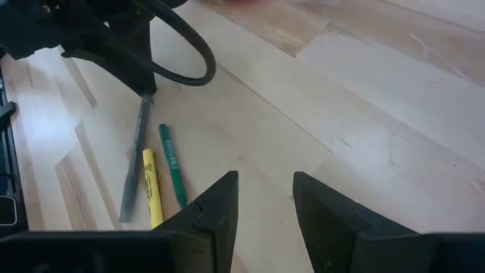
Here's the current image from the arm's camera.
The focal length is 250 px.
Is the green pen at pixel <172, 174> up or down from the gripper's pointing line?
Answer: Down.
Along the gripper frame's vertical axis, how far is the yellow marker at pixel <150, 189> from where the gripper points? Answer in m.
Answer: 0.060 m down.
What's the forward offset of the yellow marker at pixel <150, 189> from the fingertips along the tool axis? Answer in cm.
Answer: 8.8 cm.
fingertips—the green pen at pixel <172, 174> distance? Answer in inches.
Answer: 5.1 in.
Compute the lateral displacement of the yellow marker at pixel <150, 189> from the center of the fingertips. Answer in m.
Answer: 0.091 m left.
